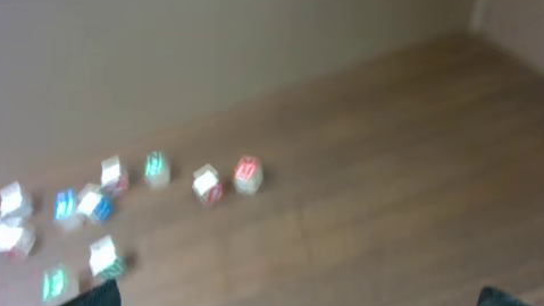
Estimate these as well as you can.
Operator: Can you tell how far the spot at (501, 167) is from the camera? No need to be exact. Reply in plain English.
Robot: I'd say 48 cm.
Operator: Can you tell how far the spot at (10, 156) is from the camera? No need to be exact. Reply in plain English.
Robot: I'd say 66 cm.
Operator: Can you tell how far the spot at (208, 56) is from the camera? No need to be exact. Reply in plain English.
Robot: I'd say 64 cm.
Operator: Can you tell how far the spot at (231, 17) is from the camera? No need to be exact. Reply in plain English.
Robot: I'd say 61 cm.
